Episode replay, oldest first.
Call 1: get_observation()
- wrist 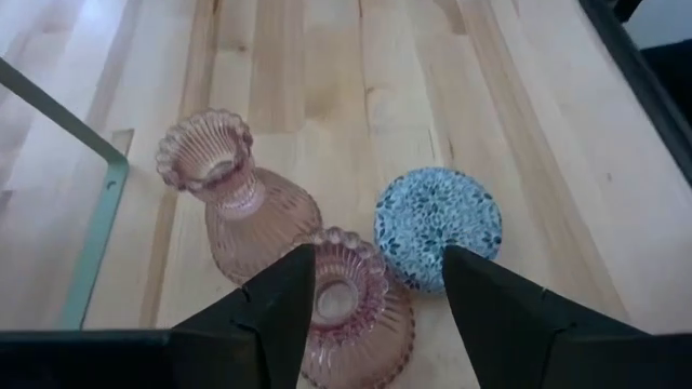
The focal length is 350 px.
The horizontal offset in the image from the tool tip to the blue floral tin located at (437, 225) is 0.03 m to the right.
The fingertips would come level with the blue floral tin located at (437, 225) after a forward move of 0.06 m.
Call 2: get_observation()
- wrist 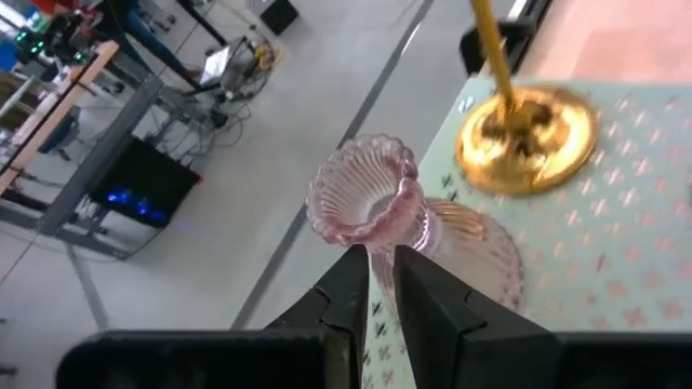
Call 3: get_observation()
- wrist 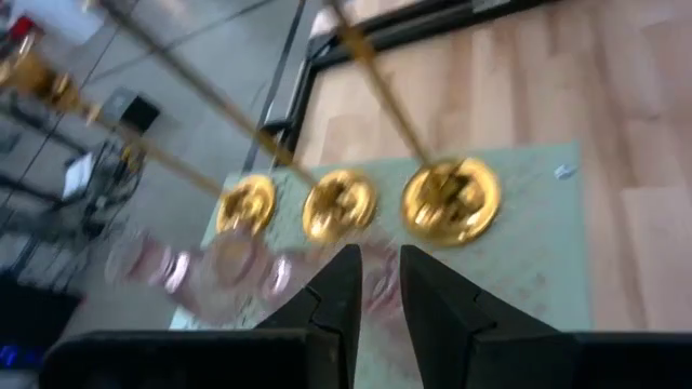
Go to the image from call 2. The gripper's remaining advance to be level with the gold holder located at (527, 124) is 0.07 m.
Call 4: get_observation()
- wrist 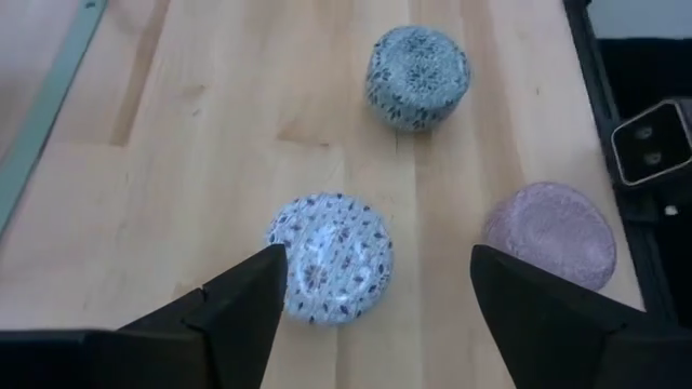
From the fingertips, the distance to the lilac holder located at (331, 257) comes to 0.05 m.
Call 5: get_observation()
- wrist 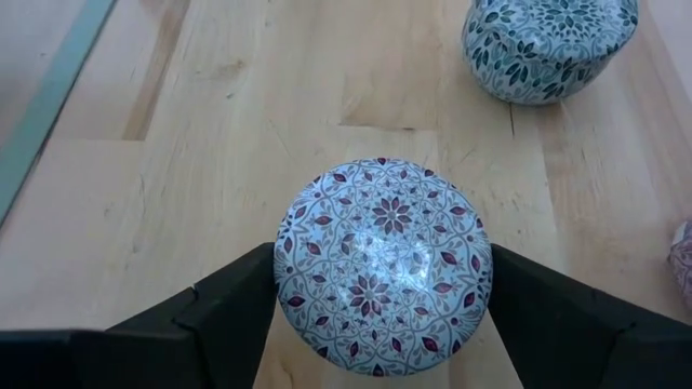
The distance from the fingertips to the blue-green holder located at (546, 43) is 0.10 m.
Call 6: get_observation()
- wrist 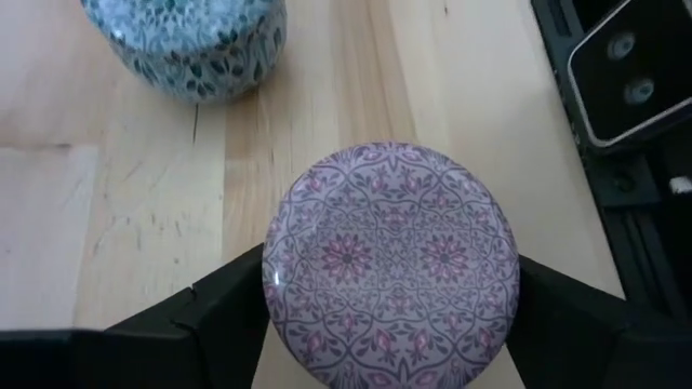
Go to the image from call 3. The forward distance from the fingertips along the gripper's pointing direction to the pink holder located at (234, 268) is 0.06 m.
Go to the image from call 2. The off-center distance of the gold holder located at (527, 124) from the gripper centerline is 0.07 m to the right.
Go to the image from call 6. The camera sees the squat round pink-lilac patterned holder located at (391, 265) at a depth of 0.08 m.
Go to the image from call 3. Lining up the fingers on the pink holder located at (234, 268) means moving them 0.07 m to the left and 0.04 m down.
